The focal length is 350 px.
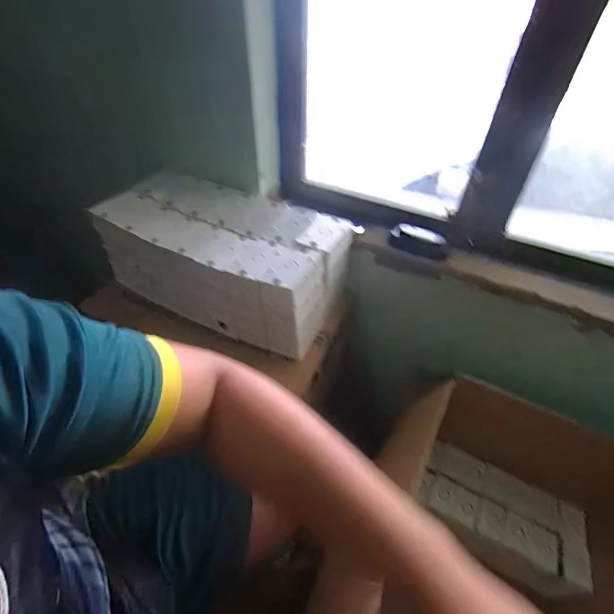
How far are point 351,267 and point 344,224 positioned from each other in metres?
0.09

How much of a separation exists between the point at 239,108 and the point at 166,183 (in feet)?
1.23

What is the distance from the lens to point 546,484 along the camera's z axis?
0.62 meters

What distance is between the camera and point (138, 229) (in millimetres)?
649

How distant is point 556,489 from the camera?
2.023 ft

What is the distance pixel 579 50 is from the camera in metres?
0.47

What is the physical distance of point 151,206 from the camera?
0.70 m

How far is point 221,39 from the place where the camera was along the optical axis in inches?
12.79

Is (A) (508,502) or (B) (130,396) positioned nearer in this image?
(B) (130,396)

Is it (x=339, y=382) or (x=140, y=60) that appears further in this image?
(x=339, y=382)

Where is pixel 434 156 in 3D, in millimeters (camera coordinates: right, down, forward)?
(430, -505, 1194)

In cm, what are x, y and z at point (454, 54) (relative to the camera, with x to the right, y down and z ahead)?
(36.6, -62.8, 88.4)

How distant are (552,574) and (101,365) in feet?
2.32

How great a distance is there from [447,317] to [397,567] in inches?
18.93

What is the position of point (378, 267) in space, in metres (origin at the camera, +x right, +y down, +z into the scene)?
(0.135, -0.076, 0.674)

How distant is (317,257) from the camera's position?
1.887 feet

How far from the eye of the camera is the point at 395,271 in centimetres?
66.6

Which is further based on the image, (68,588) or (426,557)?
(68,588)

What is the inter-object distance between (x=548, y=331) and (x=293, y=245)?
45.4 centimetres

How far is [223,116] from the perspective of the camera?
46.4cm

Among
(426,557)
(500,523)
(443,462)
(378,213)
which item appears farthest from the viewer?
(378,213)

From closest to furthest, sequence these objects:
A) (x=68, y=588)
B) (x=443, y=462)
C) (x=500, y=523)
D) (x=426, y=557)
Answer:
(x=426, y=557)
(x=68, y=588)
(x=500, y=523)
(x=443, y=462)

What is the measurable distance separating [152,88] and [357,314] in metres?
0.49
